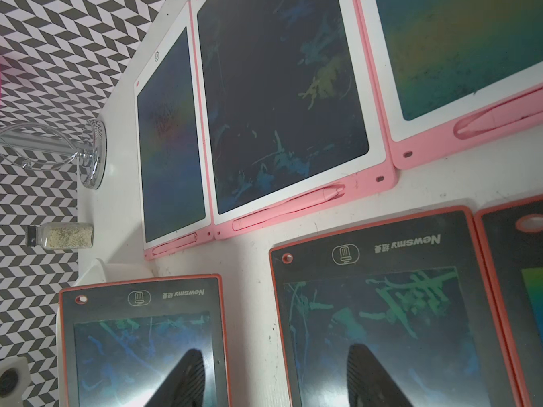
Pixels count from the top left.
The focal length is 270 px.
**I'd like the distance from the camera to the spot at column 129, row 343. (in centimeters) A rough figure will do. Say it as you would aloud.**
Twenty-four centimetres.

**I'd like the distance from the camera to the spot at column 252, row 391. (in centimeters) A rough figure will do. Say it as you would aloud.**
Twenty-four centimetres.

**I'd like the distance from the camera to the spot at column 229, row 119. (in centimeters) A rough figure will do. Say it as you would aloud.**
Twenty-seven centimetres.

